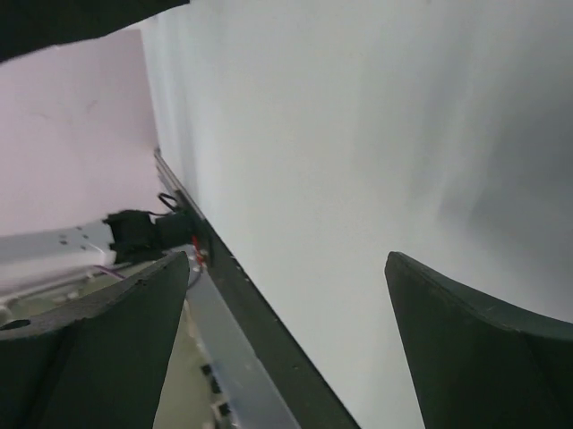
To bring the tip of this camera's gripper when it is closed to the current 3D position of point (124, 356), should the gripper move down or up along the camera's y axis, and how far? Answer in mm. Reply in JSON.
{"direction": "down", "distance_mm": 22}

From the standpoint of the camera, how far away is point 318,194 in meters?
0.278

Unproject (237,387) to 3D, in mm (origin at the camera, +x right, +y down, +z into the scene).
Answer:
(-100, 345, 680)

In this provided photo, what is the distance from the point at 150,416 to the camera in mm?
110

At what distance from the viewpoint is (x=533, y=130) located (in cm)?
13.7

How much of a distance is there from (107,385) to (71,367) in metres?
0.018

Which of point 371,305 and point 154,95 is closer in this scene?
point 371,305

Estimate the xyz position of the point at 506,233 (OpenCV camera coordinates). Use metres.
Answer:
(0.097, 0.010, 0.155)

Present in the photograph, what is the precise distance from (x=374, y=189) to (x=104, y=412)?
0.593ft

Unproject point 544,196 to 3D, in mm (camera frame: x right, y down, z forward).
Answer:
(101, -6, 138)

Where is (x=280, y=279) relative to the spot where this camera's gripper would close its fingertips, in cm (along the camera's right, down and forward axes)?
(-0.8, 5.7, 23.2)

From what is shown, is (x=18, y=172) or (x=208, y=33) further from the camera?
(x=18, y=172)

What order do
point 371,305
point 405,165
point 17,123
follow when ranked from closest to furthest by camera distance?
point 405,165
point 371,305
point 17,123

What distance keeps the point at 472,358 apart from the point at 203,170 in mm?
493

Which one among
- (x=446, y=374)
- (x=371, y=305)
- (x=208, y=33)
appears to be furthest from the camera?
(x=208, y=33)

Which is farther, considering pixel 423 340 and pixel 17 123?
pixel 17 123

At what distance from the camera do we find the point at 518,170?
0.475ft

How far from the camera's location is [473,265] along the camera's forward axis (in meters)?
0.173

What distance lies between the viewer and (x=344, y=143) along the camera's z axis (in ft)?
0.773

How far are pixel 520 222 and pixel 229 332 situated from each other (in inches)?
21.89

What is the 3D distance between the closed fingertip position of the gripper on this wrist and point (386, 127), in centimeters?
10.0

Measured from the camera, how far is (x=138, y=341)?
3.98 inches

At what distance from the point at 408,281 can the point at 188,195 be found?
587 mm

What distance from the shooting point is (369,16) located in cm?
19.3

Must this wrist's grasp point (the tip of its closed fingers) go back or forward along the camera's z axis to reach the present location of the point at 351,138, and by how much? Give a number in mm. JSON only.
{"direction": "forward", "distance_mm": 79}

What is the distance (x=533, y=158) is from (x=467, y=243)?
0.051 metres

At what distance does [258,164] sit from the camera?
361 millimetres
